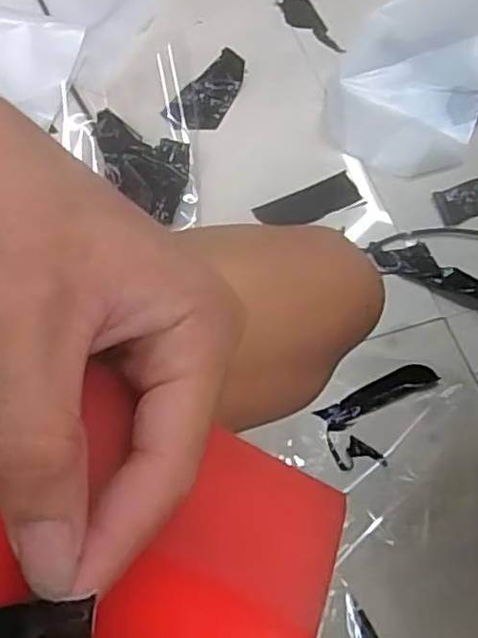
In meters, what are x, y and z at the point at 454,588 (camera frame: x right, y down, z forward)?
(0.224, 0.278, 0.751)

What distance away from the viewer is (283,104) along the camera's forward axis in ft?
3.240

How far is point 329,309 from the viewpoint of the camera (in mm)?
523

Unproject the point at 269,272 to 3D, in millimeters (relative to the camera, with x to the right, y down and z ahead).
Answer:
(23, -39, 510)

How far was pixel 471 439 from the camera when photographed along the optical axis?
81.0 centimetres

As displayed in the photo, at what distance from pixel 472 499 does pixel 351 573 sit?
17.5 centimetres

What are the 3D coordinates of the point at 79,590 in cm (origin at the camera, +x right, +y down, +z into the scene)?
(-3.7, 6.0, 15.2)

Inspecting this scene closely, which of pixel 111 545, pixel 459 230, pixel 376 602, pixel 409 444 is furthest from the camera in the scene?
pixel 459 230

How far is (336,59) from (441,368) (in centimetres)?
52.1

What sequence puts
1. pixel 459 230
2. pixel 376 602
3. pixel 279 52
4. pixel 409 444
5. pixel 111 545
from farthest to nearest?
pixel 279 52 → pixel 459 230 → pixel 409 444 → pixel 376 602 → pixel 111 545

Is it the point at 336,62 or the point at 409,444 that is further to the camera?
the point at 336,62

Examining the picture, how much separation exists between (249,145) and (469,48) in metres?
0.387

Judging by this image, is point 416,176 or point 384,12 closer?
point 416,176

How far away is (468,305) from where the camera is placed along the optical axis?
87.1 cm

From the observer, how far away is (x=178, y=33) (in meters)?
1.006

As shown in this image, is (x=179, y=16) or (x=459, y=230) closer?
(x=459, y=230)

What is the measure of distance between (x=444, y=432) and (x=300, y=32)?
660 mm

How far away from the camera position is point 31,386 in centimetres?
14.2

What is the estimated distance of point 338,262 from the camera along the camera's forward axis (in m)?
0.534

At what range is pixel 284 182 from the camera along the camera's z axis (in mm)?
934

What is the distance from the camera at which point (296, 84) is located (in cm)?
100.3

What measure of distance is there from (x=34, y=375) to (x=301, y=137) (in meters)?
0.887

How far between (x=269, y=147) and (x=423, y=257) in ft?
0.890
